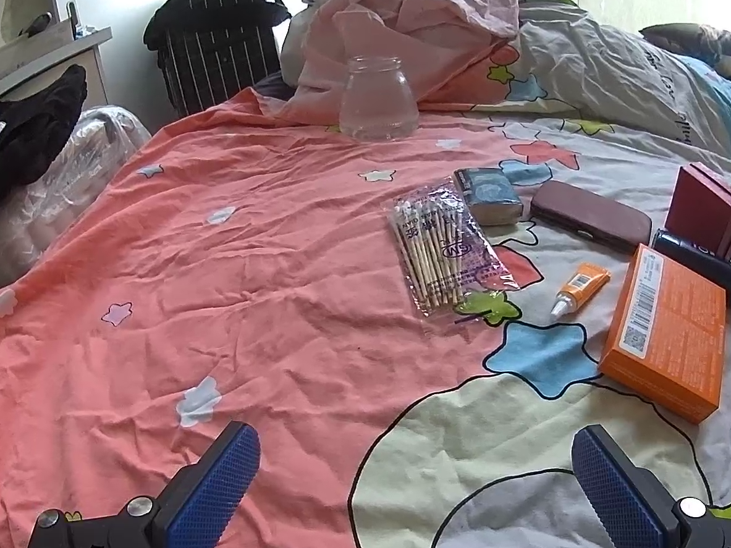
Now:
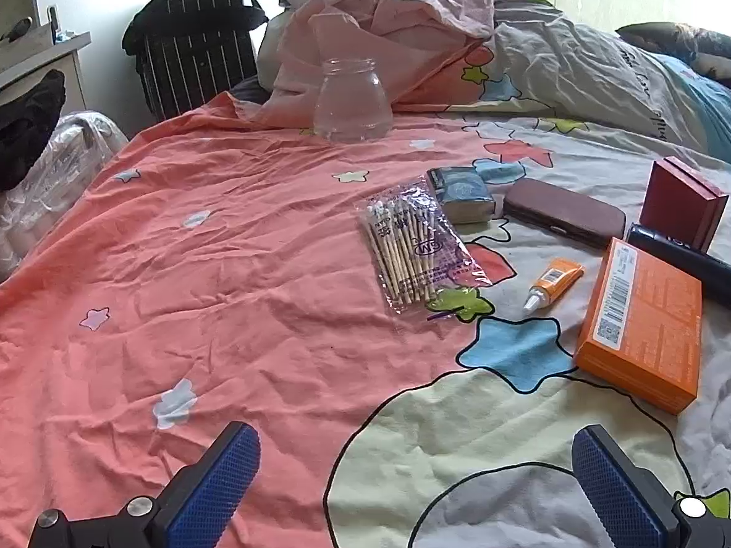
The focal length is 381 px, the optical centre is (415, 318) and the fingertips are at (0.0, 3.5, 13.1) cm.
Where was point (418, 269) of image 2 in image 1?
[446, 271]
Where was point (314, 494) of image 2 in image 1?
[338, 496]
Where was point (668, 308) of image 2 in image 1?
[692, 316]
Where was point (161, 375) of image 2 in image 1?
[185, 373]
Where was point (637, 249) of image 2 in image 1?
[663, 255]
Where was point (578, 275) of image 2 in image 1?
[605, 281]
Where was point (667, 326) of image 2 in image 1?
[691, 334]
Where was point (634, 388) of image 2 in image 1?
[658, 396]
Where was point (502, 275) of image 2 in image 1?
[529, 279]
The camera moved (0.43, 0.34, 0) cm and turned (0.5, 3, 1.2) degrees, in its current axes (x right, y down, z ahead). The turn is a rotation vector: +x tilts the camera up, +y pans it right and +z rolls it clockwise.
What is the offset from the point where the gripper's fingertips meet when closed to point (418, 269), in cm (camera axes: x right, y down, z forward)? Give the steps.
In image 1: (446, 271)
Lens distortion: small
With the camera's turn undone = (446, 271) rotated by (-0.5, -3, -1.2) degrees = (425, 274)
Disparity in x = 425 − 418 = 7 px, too small to triangulate
Depth ≈ 24.1 cm
Right of the camera = (x − centre x) × depth / focal length = (418 − 415) × 24.1 / 381 = 0.2 cm
Down from the camera = (y − centre y) × depth / focal length = (269 − 318) × 24.1 / 381 = -3.1 cm
Offset = (right, down, depth) − fingertips = (0.2, -3.1, 24.1) − (0.0, 3.5, 13.1) = (0.2, -6.6, 11.0) cm
Would closing now pinch that exact spot? no
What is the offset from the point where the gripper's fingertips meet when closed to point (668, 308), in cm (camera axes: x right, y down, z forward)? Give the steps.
In image 1: (692, 316)
Lens distortion: too large to triangulate
Depth ≈ 19.7 cm
Right of the camera ≈ 15.5 cm
Down from the camera ≈ -0.6 cm
Offset = (right, down, depth) − fingertips = (15.5, -0.6, 19.7) − (0.0, 3.5, 13.1) = (15.5, -4.1, 6.6) cm
Would closing now pinch that exact spot? no
